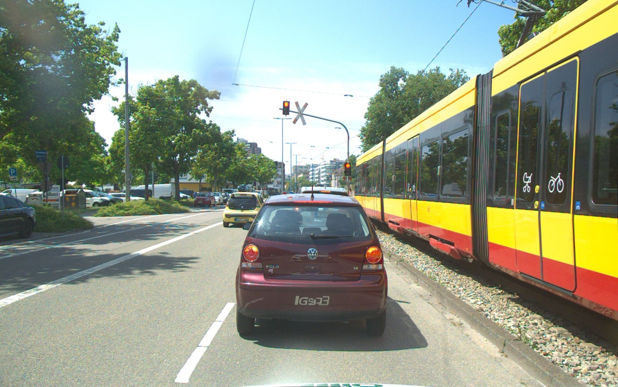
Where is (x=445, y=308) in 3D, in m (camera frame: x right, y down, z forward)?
(1.81, 1.54, 7.15)

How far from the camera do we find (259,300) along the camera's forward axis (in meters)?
5.14

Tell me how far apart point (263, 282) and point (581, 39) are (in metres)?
4.08

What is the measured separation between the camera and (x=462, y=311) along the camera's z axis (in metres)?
6.75

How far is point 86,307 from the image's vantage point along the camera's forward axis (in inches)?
266

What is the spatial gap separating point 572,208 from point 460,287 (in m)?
3.27

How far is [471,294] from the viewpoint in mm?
7887

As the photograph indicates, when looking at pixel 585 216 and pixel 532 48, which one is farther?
pixel 532 48

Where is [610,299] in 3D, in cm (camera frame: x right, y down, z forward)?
(276, 97, 483)

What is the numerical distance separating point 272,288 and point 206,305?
2.17 m

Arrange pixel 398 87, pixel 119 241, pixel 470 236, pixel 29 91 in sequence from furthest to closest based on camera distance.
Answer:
pixel 398 87
pixel 29 91
pixel 119 241
pixel 470 236

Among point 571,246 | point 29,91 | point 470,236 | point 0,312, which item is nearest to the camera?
point 571,246

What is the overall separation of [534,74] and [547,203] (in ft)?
5.25

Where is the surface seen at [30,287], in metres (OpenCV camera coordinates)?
(-4.43, 1.44, 8.13)

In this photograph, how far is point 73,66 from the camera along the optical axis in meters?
21.1

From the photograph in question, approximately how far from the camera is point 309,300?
16.5 feet

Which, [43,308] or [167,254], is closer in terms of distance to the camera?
[43,308]

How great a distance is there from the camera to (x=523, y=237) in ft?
22.2

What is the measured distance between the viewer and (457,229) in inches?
383

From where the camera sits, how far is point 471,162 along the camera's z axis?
29.5ft

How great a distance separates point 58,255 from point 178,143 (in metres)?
37.2

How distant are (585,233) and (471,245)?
13.1ft

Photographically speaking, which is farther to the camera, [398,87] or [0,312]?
[398,87]
